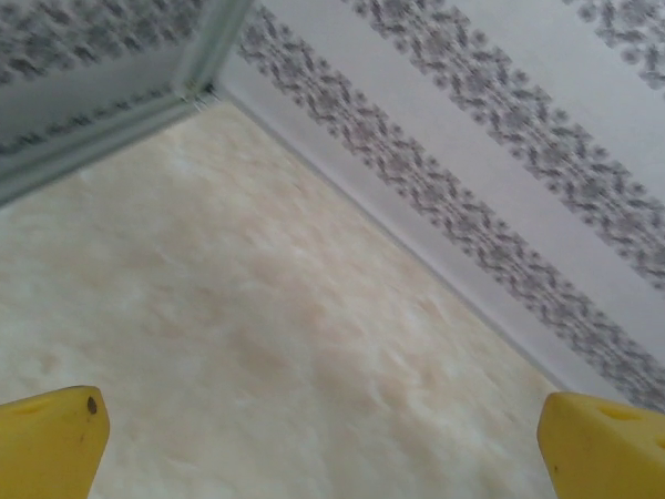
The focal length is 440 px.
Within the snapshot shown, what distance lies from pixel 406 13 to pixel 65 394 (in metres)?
0.498

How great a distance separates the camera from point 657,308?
546 millimetres

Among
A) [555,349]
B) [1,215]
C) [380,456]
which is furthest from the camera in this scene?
[555,349]

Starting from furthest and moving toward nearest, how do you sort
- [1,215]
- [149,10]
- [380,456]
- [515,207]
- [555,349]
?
[555,349] > [515,207] > [149,10] > [380,456] > [1,215]

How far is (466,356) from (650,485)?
483mm

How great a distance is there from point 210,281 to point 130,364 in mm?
101

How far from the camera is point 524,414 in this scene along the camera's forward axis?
0.528 meters

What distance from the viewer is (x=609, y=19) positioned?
0.418m

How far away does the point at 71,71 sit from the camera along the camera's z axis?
38.4 cm

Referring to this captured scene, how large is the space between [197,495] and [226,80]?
492 millimetres

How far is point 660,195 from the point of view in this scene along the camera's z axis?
1.580ft

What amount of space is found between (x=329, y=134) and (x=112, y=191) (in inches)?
11.47

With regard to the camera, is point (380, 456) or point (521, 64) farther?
point (521, 64)

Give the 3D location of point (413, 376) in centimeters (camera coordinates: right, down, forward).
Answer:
(8.5, 13.2, 45.5)

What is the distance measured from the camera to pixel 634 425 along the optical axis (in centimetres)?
7.5

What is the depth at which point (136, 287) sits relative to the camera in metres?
0.334

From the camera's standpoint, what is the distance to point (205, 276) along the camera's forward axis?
377mm

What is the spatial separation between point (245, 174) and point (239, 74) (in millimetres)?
170

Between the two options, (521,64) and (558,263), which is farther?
(558,263)

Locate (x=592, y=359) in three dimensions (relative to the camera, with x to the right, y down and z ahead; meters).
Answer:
(0.363, 0.154, 0.613)

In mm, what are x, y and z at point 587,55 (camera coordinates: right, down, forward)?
(255, -193, 439)

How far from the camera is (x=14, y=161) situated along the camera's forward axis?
372 mm

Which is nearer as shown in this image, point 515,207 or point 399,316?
point 399,316
